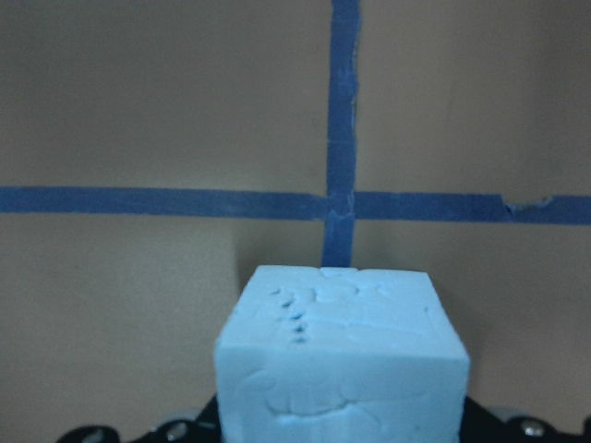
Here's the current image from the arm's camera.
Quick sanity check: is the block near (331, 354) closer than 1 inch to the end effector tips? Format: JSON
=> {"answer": false}
